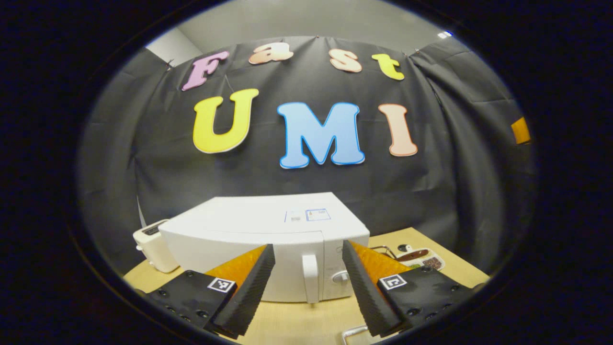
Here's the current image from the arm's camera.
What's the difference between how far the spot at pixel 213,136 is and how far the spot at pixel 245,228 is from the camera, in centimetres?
31.3
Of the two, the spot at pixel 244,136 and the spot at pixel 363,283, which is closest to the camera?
spot at pixel 363,283
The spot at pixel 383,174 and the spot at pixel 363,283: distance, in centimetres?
63.5
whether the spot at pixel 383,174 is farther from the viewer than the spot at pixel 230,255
yes
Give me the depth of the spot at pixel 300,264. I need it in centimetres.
21.5
